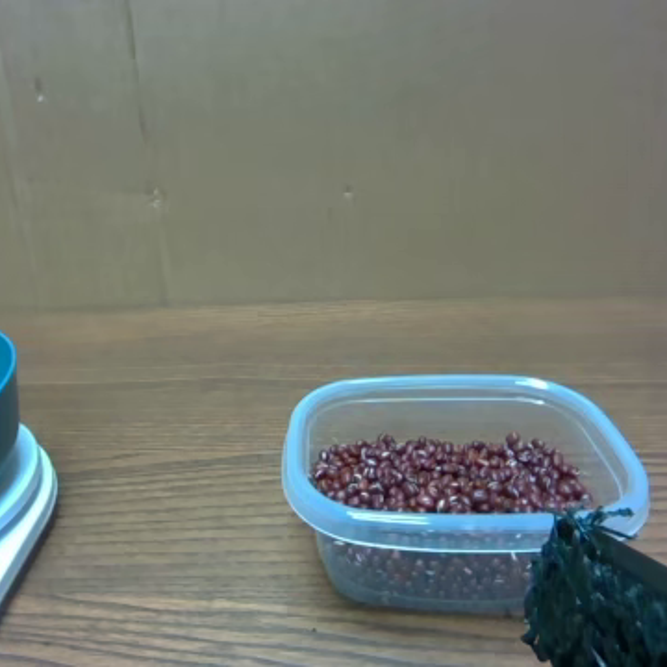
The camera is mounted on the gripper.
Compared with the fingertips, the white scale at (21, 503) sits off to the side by 5 in to the left.
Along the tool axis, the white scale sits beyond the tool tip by 7 in.
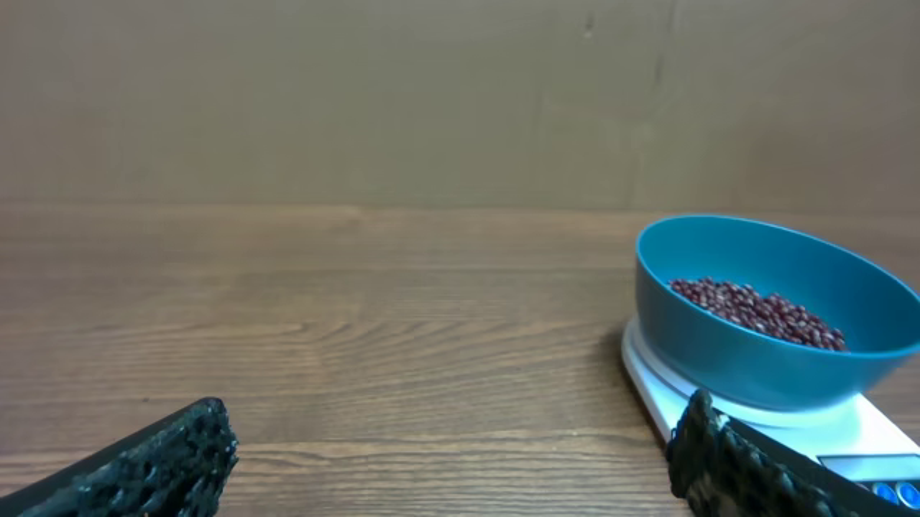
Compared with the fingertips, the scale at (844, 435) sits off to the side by 10 in to the right.
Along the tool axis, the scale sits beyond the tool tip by 6 in.
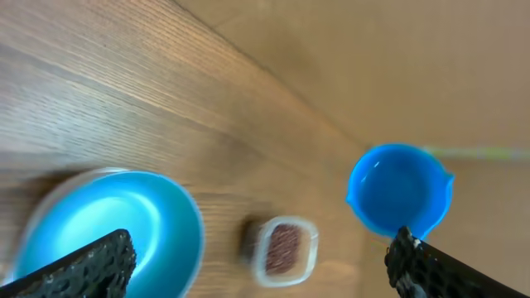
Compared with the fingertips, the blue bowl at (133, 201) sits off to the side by 6 in to the left.
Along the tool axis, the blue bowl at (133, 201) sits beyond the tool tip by 8 in.
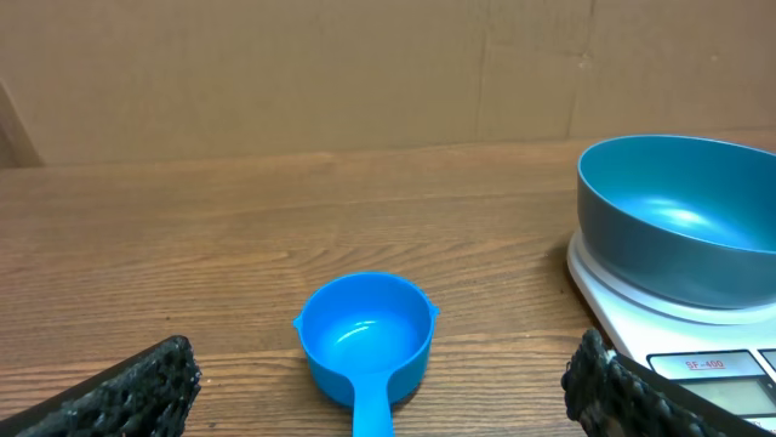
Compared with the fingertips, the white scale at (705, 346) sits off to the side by 8 in to the right.
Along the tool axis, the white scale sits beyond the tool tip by 5 in.
